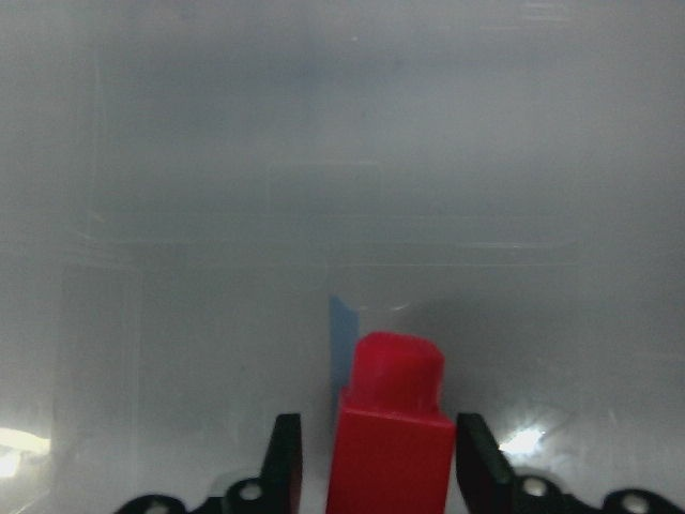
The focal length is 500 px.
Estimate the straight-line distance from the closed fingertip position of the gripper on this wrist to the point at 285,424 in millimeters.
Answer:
34

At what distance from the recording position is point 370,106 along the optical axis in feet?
0.558

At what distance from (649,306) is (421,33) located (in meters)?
0.122

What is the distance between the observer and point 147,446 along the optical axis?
0.163m

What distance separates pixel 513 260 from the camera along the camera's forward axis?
16.8cm

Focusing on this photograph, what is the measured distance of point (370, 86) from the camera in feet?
0.559

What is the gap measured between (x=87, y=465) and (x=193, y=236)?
8.3 cm

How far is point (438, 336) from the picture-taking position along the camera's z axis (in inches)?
6.55

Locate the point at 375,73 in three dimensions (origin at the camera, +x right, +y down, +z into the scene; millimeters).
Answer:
(10, -63, 171)

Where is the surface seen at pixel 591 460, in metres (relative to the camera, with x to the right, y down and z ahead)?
(0.082, 0.068, 0.165)

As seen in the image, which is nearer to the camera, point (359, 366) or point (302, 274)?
point (359, 366)

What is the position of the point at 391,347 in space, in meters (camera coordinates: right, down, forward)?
(0.013, 0.026, 0.140)

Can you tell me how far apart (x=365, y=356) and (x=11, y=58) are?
0.514ft

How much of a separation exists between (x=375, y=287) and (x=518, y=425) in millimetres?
66

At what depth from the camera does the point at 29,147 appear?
167 mm

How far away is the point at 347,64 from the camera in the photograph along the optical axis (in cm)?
17.1

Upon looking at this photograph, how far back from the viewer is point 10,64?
6.63 inches

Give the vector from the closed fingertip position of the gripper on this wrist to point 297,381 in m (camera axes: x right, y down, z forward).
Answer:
(-0.028, -0.017, 0.004)

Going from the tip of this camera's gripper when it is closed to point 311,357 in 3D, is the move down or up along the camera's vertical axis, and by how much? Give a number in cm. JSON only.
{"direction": "up", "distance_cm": 2.5}

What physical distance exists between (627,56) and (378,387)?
0.470 ft

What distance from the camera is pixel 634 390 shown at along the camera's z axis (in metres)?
0.167

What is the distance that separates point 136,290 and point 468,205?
11.5 cm

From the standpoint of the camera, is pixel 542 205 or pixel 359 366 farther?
pixel 542 205

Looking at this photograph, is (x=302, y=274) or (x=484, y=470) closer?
(x=484, y=470)

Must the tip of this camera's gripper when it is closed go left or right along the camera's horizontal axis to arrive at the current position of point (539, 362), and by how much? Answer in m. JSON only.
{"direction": "right", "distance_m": 0.053}
